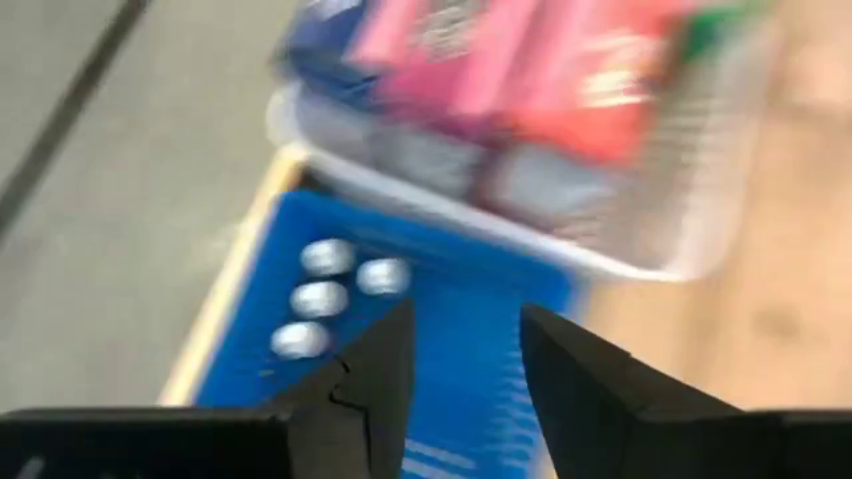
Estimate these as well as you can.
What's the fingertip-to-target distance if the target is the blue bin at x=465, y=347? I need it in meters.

around 0.138 meters

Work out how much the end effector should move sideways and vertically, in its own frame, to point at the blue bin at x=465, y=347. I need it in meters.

0.009 meters to the right, 0.082 meters down

